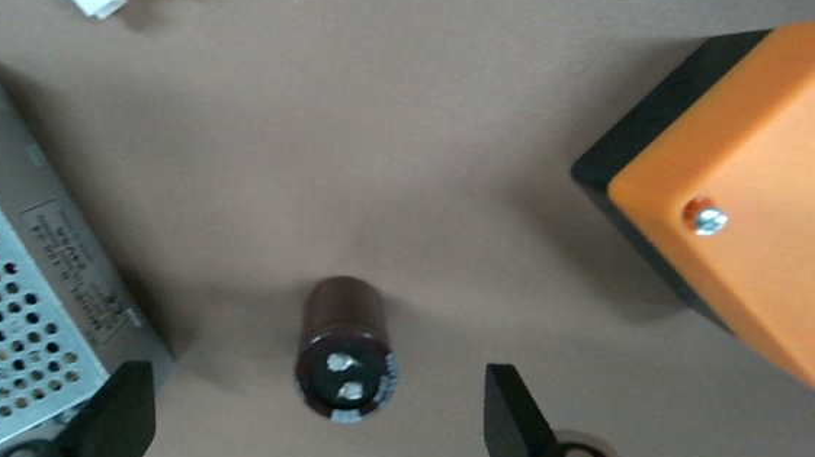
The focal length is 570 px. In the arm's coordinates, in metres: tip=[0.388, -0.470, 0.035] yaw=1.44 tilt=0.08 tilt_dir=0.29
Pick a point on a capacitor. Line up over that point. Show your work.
Capacitor: at (349, 348)
Going straight down, the gripper lands at: (319, 395)
Gap right in the picture ≈ 0.009 m
Gap up in the picture ≈ 0.014 m
Picture right, in the arm's axes = (cos(yaw), sin(yaw)) = (cos(1.44), sin(1.44)) = (0.130, 0.991)
Picture up, in the arm's axes = (-sin(yaw), cos(yaw)) = (-0.991, 0.130)
Move = gap right × picture right + gap up × picture up = 0.009 × (0.130, 0.991) + 0.014 × (-0.991, 0.130) = (-0.013, 0.011) m
New position = tip + move = (0.388, -0.470) + (-0.013, 0.011) = (0.375, -0.459) m
Distance to move = √((-0.013)² + 0.011²) = 0.017 m
Already lined up (within 0.02 m)? 0.017 < 0.02, so yes
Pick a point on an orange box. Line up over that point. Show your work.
Orange box: at (722, 205)
Going straight down, the gripper lands at: (319, 395)
Gap right in the picture ≈ 0.100 m
Gap up in the picture ≈ 0.059 m
Picture right, in the arm's axes = (cos(yaw), sin(yaw)) = (cos(1.44), sin(1.44)) = (0.130, 0.991)
Picture up, in the arm's axes = (-sin(yaw), cos(yaw)) = (-0.991, 0.130)
Move = gap right × picture right + gap up × picture up = 0.100 × (0.130, 0.991) + 0.059 × (-0.991, 0.130) = (-0.045, 0.107) m
New position = tip + move = (0.388, -0.470) + (-0.045, 0.107) = (0.343, -0.363) m
Distance to move = √((-0.045)² + 0.107²) = 0.116 m
Already lined up (within 0.02 m)? 0.116 ≥ 0.02, so no
